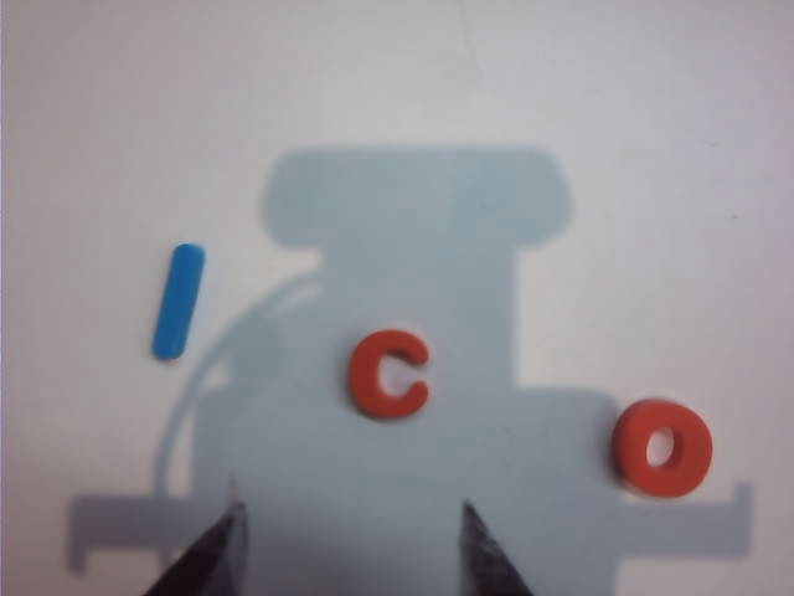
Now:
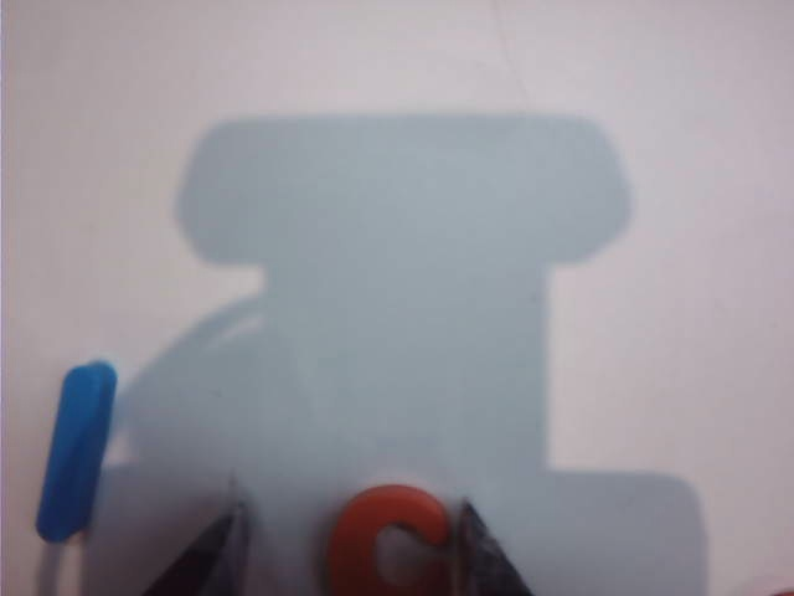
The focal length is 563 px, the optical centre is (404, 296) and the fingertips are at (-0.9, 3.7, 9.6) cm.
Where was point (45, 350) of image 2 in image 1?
[159, 234]
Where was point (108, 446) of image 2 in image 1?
[198, 299]
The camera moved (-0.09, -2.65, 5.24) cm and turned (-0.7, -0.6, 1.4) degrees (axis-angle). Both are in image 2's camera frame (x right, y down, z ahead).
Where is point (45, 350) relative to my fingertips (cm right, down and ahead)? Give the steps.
Same point in image 1: (159, 234)
Lens distortion: small
With the camera's turn undone = (159, 234) rotated by (0.7, 0.6, -1.4) degrees = (164, 233)
Parallax in x = 164 - 45 = 119 px
Pixels from centre = 164 - 404 = -240 px
Depth = (focal length · move right - pixels from centre · move ahead) / parallax = (563 · (-0.09) - (-240) · 5.24) / 119 = (-50.67 - (-1257.6)) / 119 = 1206.93 / 119 = 10.1 cm
Right of the camera = (x - centre x) · depth / focal length = (45 - 404) · 10.1 / 563 = -6.4 cm
Down from the camera = (y - centre y) · depth / focal length = (350 - 296) · 10.1 / 563 = 1.0 cm
From the fingertips = (right, down, depth) - fingertips = (-6.4, 1.0, 10.1) - (-0.9, 3.7, 9.6) = (-5.5, -2.7, 0.5) cm
Would closing now pinch that exact spot? no
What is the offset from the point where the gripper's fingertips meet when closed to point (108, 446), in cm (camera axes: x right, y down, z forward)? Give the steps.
Same point in image 1: (198, 299)
Lens distortion: small
With the camera's turn undone = (198, 299) rotated by (0.7, 0.6, -1.4) degrees = (205, 297)
Parallax in y = 297 - 446 = -149 px
Pixels from centre = 297 - 296 = 1 px
Depth = (focal length · move down - pixels from centre · move ahead) / parallax = (563 · (-2.65) - 1 · 5.24) / (-149) = (-1491.95 - 5.24) / (-149) = -1497.19 / (-149) = 10.0 cm
Right of the camera = (x - centre x) · depth / focal length = (108 - 404) · 10.0 / 563 = -5.3 cm
Down from the camera = (y - centre y) · depth / focal length = (446 - 296) · 10.0 / 563 = 2.7 cm
From the fingertips = (right, down, depth) - fingertips = (-5.3, 2.7, 10.0) - (-0.9, 3.7, 9.6) = (-4.4, -1.0, 0.4) cm
Would closing now pinch that exact spot? maybe
